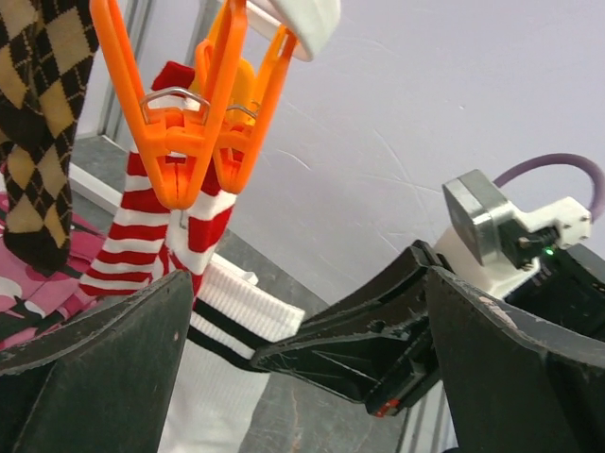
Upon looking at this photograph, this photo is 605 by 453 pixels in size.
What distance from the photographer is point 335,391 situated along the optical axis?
26.5 cm

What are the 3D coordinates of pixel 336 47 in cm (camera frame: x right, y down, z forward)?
(4.9, -25.9, 59.0)

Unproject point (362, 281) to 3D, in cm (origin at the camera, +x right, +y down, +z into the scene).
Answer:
(10.3, 9.5, 69.7)

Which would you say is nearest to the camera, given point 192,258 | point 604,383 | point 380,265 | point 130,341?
point 604,383

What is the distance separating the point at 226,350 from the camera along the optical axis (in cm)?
25.7

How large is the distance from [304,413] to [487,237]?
0.38 meters

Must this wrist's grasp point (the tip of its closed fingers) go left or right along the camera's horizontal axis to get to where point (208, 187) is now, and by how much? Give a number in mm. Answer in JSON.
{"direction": "left", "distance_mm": 45}

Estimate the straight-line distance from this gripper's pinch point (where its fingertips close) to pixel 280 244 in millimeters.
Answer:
589

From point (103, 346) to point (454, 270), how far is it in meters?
0.21

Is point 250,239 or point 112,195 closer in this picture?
point 112,195

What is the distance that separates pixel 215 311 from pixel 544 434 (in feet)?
0.67

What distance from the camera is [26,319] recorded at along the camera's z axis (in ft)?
1.32

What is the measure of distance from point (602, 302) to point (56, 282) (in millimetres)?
495

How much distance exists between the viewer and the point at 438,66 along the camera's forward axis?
546 mm

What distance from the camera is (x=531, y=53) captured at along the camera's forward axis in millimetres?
500

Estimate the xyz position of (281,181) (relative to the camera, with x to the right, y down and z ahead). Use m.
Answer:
(-0.036, -0.076, 0.697)

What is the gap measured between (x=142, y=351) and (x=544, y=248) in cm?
19.1

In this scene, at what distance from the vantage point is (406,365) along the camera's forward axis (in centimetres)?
24.6

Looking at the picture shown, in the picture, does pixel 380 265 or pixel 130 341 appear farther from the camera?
pixel 380 265

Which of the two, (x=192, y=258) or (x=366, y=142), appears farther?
(x=366, y=142)

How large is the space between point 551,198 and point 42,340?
1.987 feet

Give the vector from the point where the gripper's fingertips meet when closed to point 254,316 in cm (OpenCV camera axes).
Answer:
(-3.1, 3.6, 10.2)

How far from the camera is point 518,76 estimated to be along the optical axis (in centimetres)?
51.4

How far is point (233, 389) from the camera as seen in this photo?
0.27 metres

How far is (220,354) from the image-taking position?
260 millimetres

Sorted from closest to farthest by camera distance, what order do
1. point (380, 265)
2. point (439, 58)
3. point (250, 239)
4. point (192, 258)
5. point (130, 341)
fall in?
point (130, 341) < point (192, 258) < point (439, 58) < point (380, 265) < point (250, 239)

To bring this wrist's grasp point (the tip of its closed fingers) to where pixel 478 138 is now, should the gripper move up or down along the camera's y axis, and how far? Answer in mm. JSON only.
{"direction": "up", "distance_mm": 141}
